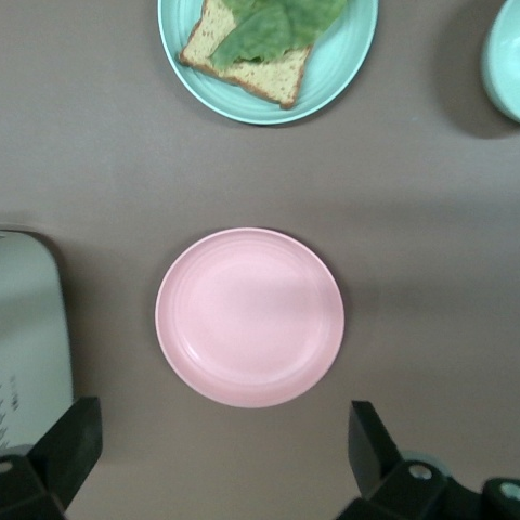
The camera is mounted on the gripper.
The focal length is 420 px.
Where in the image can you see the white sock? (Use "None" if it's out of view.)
None
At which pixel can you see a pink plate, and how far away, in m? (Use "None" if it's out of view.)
(249, 317), 0.463 meters
